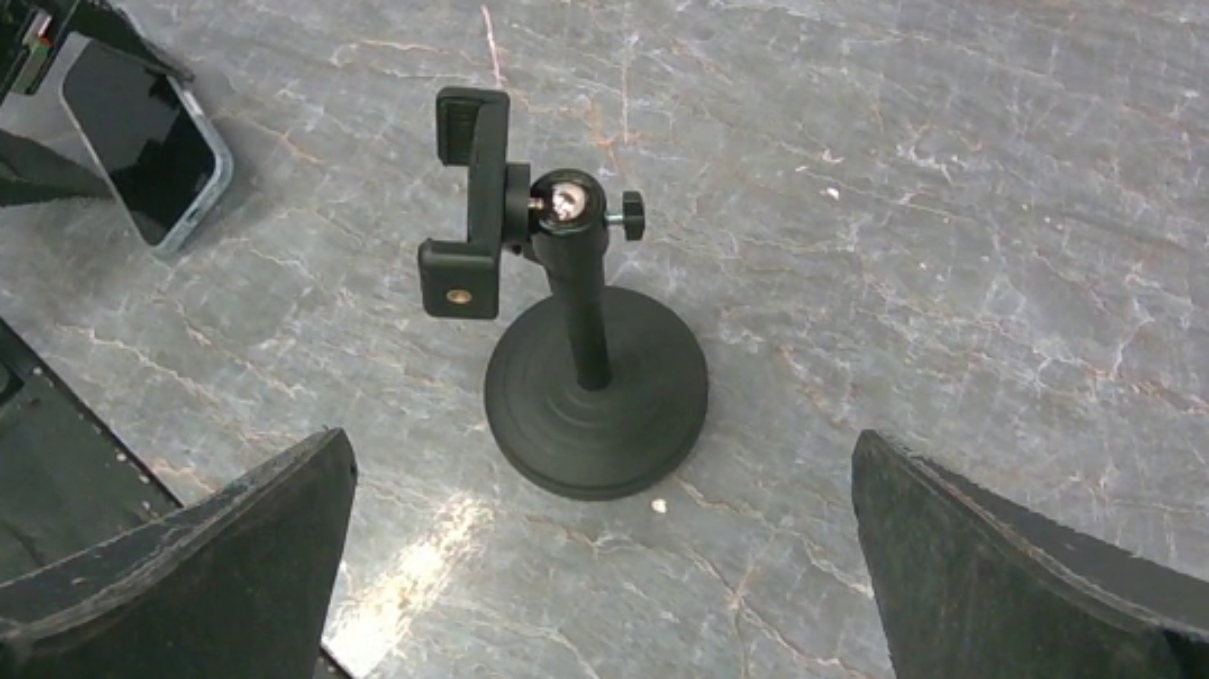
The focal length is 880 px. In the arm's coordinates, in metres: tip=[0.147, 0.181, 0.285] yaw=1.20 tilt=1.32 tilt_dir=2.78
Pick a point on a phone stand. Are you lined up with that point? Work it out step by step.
Phone stand: at (598, 372)
Going straight down, the gripper lands at: (640, 641)
Error right in the image ≈ -0.015 m
Error up in the image ≈ 0.116 m
Image right, in the arm's axes = (cos(yaw), sin(yaw)) = (cos(1.20), sin(1.20)) = (0.362, 0.932)
Image up, in the arm's axes = (-sin(yaw), cos(yaw)) = (-0.932, 0.362)
Move = error right · image right + error up · image up = -0.015 · (0.362, 0.932) + 0.116 · (-0.932, 0.362) = (-0.114, 0.028) m
Target = tip + move = (0.147, 0.181) + (-0.114, 0.028) = (0.033, 0.209) m
Distance to move = √((-0.114)² + 0.028²) = 0.117 m
Lined up (within 0.02 m)? 0.117 ≥ 0.02, so no
